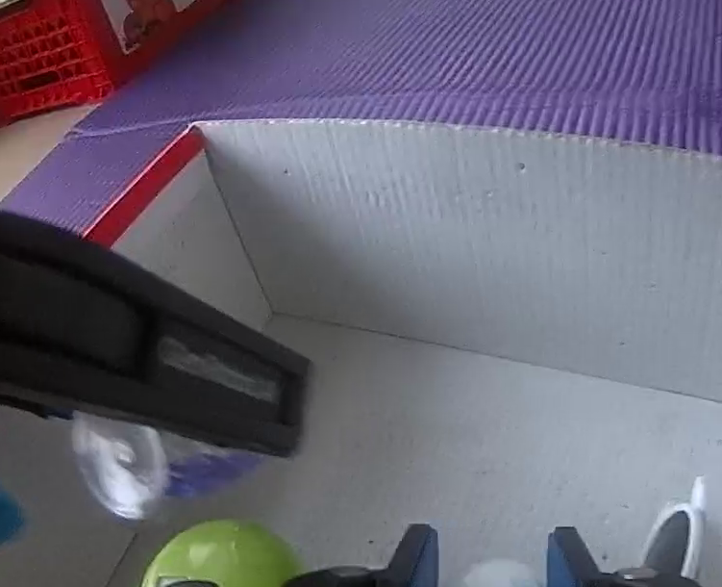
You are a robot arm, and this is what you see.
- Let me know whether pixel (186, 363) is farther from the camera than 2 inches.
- yes
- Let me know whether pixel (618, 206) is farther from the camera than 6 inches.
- yes
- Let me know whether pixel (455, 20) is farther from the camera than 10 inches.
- yes
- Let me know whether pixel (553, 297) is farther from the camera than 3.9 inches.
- yes
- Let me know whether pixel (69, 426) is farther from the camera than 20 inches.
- no
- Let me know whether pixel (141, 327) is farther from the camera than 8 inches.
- no
